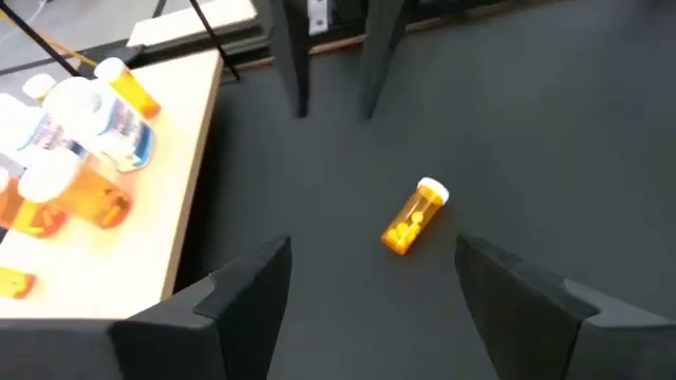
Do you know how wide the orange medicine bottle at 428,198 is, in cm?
2.2
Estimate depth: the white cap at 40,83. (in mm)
346
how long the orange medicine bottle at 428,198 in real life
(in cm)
6.5
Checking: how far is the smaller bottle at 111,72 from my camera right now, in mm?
329
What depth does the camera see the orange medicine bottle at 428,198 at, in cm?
27.3
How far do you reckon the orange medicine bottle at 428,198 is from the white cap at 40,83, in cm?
40.1
